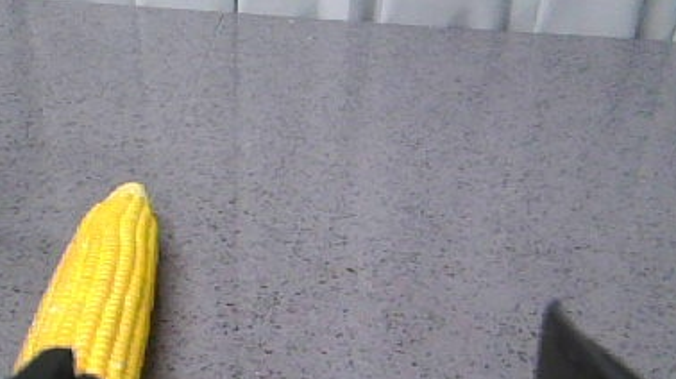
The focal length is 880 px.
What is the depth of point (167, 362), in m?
0.416
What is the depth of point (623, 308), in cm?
46.7
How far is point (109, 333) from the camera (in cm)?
36.7
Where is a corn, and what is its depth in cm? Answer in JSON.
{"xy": [95, 306], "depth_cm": 37.8}
